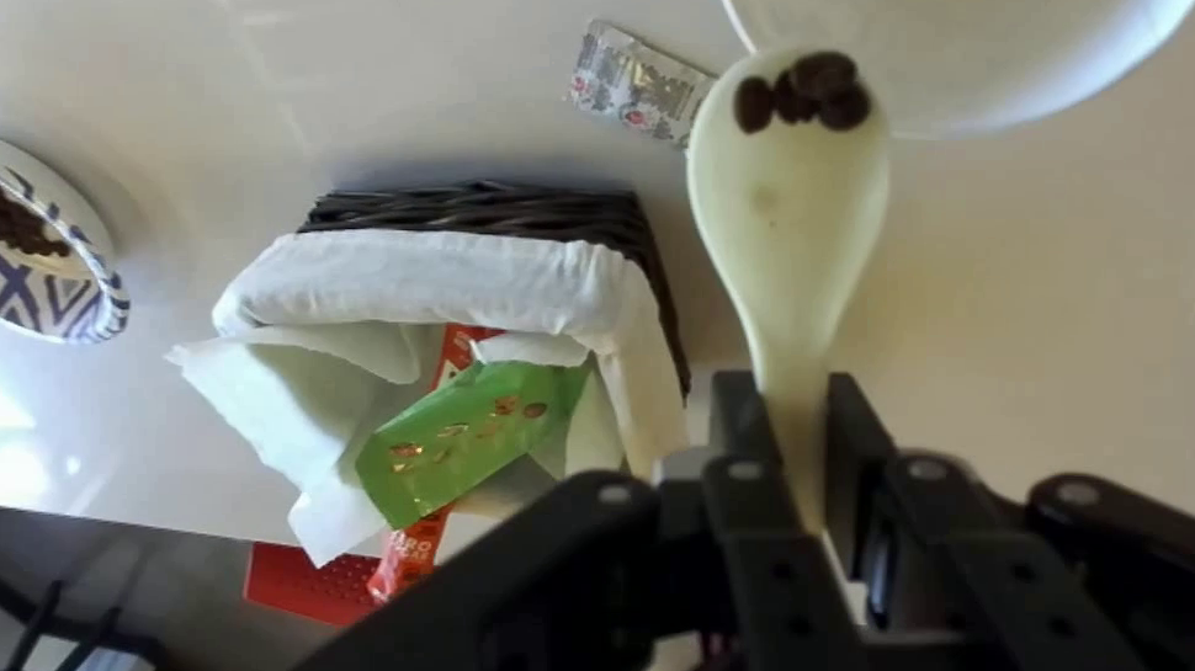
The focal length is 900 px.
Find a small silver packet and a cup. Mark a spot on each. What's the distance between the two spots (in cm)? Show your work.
Small silver packet: at (635, 85), depth ≈ 33.3 cm
Cup: at (970, 40), depth ≈ 19.6 cm
Offset across the image ≈ 7.6 cm
Depth offset = 33.3 - 19.6 = 13.7 cm
Distance = √(offset across the image² + depth offset²) = √(7.6² + 13.7²) = 15.7 cm
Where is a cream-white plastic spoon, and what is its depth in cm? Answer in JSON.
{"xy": [791, 204], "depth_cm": 15.6}
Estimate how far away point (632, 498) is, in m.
0.12
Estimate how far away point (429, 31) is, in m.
0.34
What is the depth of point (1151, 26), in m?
0.17
